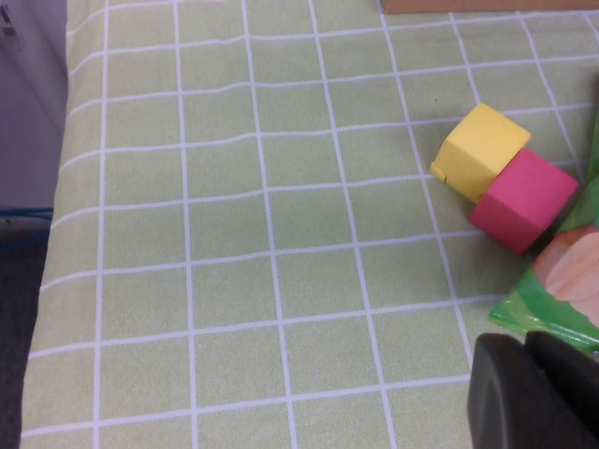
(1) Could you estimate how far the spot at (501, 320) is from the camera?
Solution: about 292 mm
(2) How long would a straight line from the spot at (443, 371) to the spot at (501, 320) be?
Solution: about 42 mm
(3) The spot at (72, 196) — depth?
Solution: about 351 mm
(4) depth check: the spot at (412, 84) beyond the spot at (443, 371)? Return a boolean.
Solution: true
